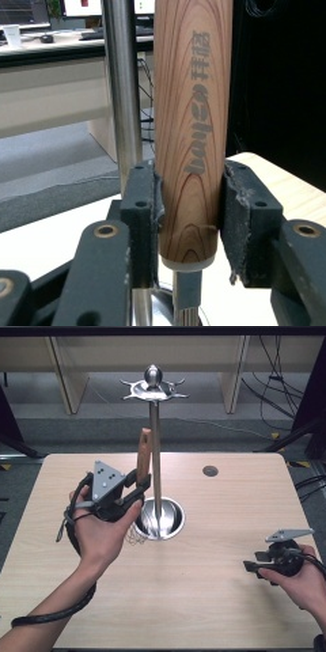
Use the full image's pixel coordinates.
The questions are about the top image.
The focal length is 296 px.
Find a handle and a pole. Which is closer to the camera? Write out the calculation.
Handle: pixel (192, 122), depth: about 8.9 cm
Pole: pixel (121, 87), depth: about 17.9 cm
Comparison: 8.9 < 17.9
Closer: handle
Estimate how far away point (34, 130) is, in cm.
146.9
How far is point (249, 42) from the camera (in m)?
1.34
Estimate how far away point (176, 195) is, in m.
0.09
